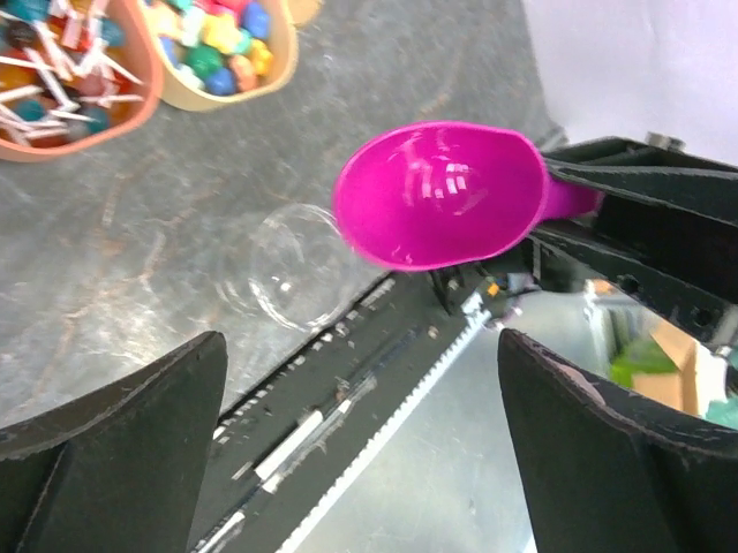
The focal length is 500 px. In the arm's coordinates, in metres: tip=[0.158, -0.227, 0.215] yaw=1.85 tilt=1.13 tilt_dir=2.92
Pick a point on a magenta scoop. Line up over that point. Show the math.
Magenta scoop: at (449, 189)
Where the gripper would land: (113, 318)
Offset right in the image ~ 0.078 m
Offset up in the image ~ 0.061 m
Image right, in the arm's axes = (cos(yaw), sin(yaw)) = (cos(1.85), sin(1.85)) = (-0.276, 0.961)
Image up, in the arm's axes = (-sin(yaw), cos(yaw)) = (-0.961, -0.276)
Move = offset right * image right + offset up * image up = 0.078 * (-0.276, 0.961) + 0.061 * (-0.961, -0.276) = (-0.080, 0.058) m
Goal = tip + move = (0.158, -0.227) + (-0.080, 0.058) = (0.078, -0.169) m
Length of the move = sqrt((-0.080)**2 + 0.058**2) = 0.099 m
Already lined up (within 0.02 m)? 0.099 >= 0.02, so no
